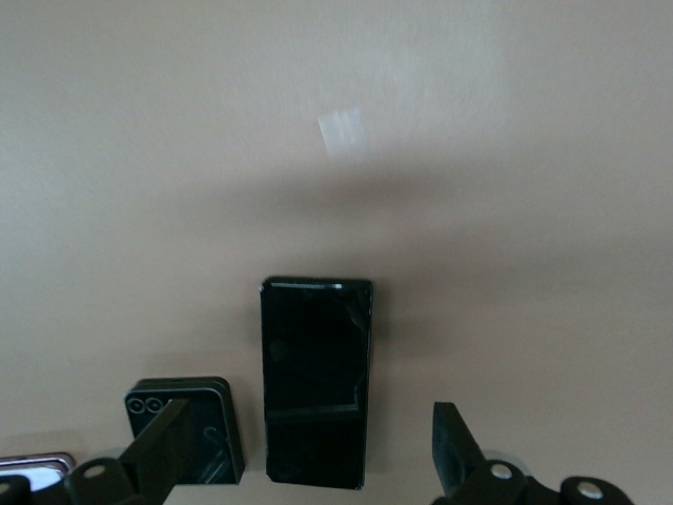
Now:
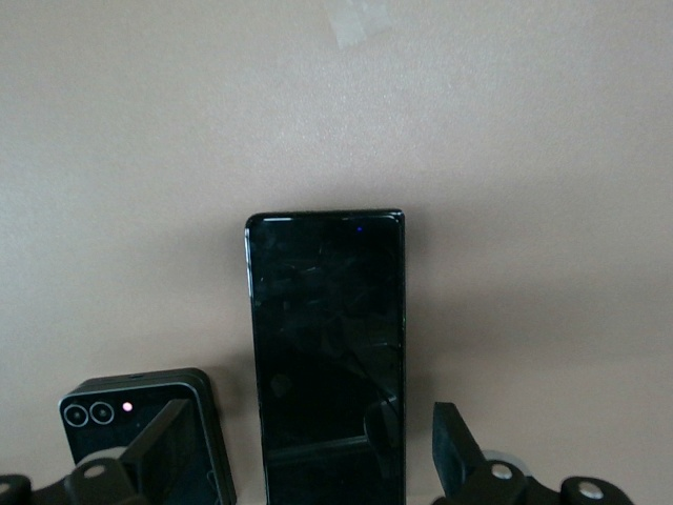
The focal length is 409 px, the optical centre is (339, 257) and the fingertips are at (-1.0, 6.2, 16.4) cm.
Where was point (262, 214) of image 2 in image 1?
[271, 279]
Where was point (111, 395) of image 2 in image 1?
[160, 393]
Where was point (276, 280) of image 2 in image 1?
[280, 326]
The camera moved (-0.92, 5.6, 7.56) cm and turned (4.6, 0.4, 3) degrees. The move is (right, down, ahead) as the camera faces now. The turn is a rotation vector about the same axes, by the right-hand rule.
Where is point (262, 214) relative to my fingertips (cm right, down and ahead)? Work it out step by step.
Same point in image 1: (271, 279)
Lens distortion: small
With the camera's turn undone = (271, 279) rotated by (-4.6, -0.4, -3) degrees = (270, 316)
Shift in y = 316 - 214 = 102 px
Pixels from centre = 316 - 257 = 59 px
Depth = (focal length · move down - pixels from centre · move ahead) / shift = (409 · 5.6 - 59 · 7.56) / 102 = (2290.4 - 446.04) / 102 = 1844.36 / 102 = 18.1 cm
Right of the camera = (x - centre x) · depth / focal length = (262 - 339) · 18.1 / 409 = -3.4 cm
Down from the camera = (y - centre y) · depth / focal length = (214 - 257) · 18.1 / 409 = -1.9 cm
Offset = (right, down, depth) - fingertips = (-3.4, -1.9, 18.1) - (-1.0, 6.2, 16.4) = (-2.4, -8.1, 1.7) cm
Between the fingers? no
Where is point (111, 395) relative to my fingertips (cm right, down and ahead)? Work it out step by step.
Same point in image 1: (160, 393)
Lens distortion: small
With the camera's turn undone = (160, 393) rotated by (-4.6, -0.4, -3) degrees = (159, 441)
Shift in x = 159 - 111 = 48 px
Pixels from centre = 159 - 339 = -180 px
Depth = (focal length · move right - pixels from centre · move ahead) / shift = (409 · (-0.92) - (-180) · 7.56) / 48 = (-376.28 - (-1360.8)) / 48 = 984.52 / 48 = 20.5 cm
Right of the camera ≈ -11.6 cm
Down from the camera ≈ 7.0 cm
Offset = (right, down, depth) - fingertips = (-11.6, 7.0, 20.5) - (-1.0, 6.2, 16.4) = (-10.6, 0.8, 4.1) cm
Between the fingers? no
